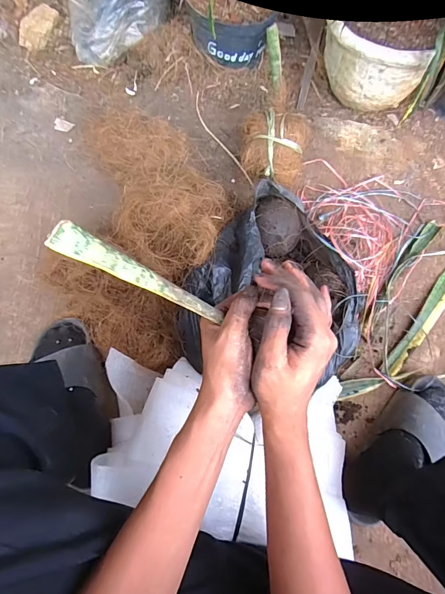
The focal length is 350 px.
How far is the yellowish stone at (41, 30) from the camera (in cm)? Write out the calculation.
Opposite edges: (48, 5), (27, 50)
True size ≈ 10.1 cm
Size in the image = √((48 - 27)² + (50 - 5)²) = 50 px
Distance from the camera = focal length · true size / size in the image = 350 · 10.1 / 50 = 70.7 cm
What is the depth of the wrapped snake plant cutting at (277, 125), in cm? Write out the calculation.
Opposite edges: (277, 27), (244, 168)
True size ≈ 25.7 cm
Size in the image = √((277 - 244)² + (168 - 27)²) = 145 px
Distance from the camera = focal length · true size / size in the image = 350 · 25.7 / 145 = 62.0 cm
